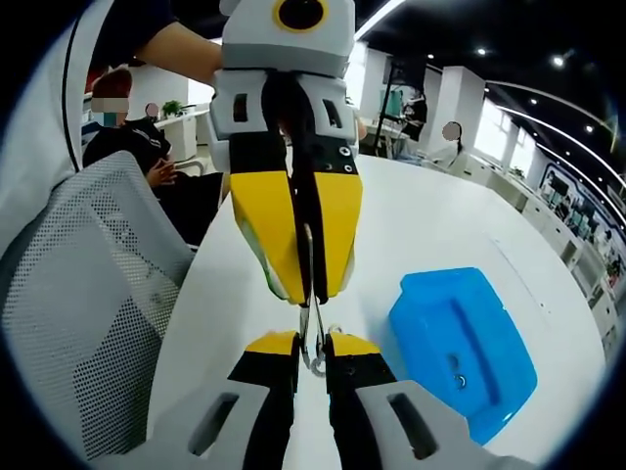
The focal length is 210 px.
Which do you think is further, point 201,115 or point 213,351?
point 201,115

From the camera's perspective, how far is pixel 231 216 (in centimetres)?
30.1

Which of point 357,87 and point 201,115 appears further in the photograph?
point 357,87

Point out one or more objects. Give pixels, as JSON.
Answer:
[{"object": "grey mesh chair", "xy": [89, 294]}, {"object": "tweezers", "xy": [311, 328]}]

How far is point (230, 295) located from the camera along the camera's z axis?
0.631ft

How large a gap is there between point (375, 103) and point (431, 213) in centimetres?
406.5

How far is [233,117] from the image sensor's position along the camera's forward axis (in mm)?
78

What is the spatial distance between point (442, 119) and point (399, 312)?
4.473 metres

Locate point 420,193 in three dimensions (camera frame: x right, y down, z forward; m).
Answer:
(0.275, -0.120, 0.483)

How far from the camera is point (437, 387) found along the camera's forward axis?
10.3 cm

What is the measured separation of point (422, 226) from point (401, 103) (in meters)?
1.670

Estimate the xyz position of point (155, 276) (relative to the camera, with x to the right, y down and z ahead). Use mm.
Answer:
(-181, 42, 180)

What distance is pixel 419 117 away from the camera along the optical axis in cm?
149.9

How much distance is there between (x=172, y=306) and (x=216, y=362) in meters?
0.105

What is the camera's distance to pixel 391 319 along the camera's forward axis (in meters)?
0.186

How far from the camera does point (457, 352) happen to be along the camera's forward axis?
0.155 meters

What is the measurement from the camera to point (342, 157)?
0.086m

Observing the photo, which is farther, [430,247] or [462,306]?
[430,247]
